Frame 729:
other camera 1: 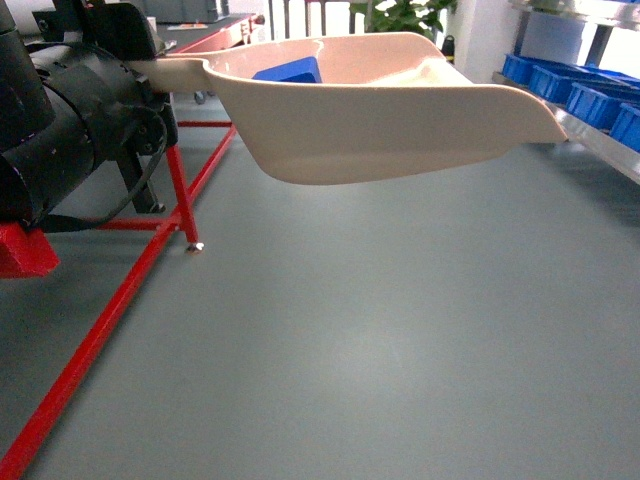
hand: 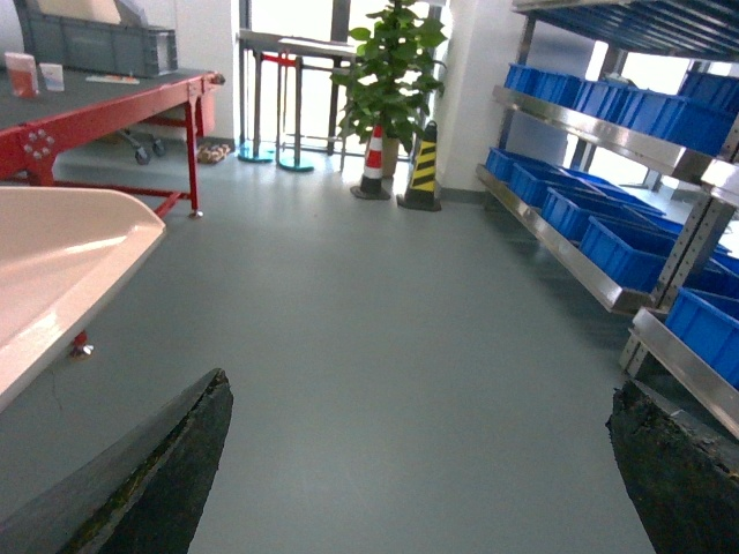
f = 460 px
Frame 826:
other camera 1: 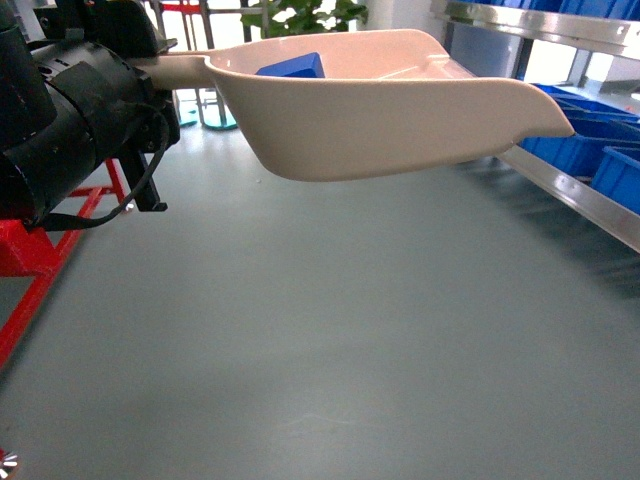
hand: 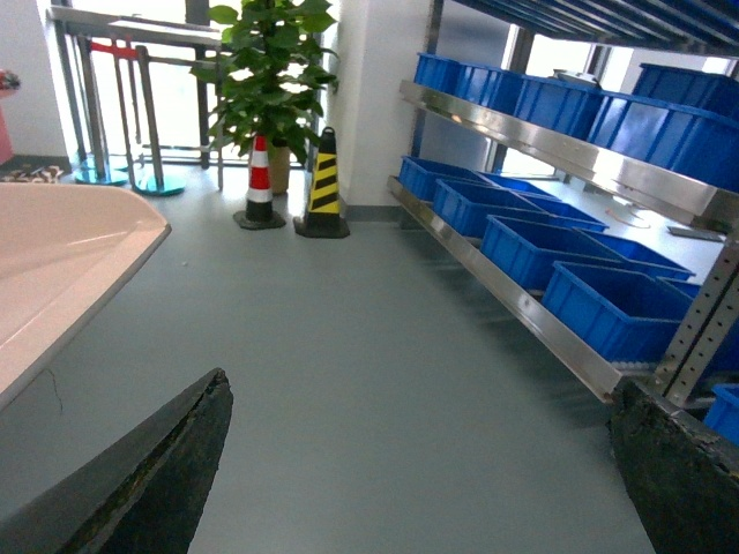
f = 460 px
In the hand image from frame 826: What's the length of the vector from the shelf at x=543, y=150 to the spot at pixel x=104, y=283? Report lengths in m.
1.64

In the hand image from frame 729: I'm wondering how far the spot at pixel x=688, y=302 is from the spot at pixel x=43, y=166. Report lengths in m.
2.08

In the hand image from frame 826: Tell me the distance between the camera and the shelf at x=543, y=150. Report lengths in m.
1.63

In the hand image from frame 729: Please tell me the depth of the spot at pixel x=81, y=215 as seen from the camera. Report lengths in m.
0.29

